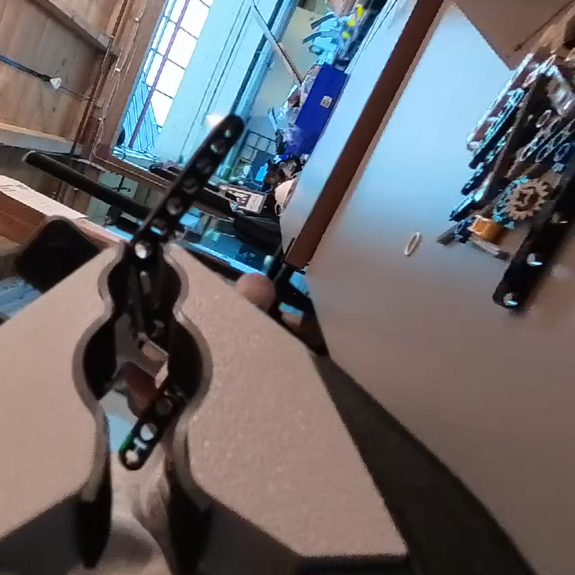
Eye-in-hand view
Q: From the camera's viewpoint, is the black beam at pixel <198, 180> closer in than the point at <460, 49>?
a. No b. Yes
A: b
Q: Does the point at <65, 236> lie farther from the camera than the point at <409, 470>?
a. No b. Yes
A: b
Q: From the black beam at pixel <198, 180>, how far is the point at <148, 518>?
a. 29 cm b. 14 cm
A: a
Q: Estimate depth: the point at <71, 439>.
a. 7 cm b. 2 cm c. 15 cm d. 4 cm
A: a
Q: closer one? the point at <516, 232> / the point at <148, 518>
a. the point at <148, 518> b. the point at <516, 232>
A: b
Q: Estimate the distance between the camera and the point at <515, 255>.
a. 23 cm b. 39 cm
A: a
